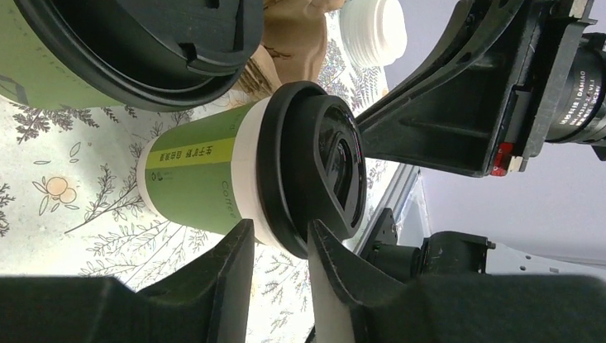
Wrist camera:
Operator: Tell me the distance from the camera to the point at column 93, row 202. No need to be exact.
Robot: 20 cm.
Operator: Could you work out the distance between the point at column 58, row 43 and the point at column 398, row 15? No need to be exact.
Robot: 47 cm.
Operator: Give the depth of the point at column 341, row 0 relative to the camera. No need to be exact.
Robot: 33 cm.
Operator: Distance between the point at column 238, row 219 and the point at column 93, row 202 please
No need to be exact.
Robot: 9 cm.
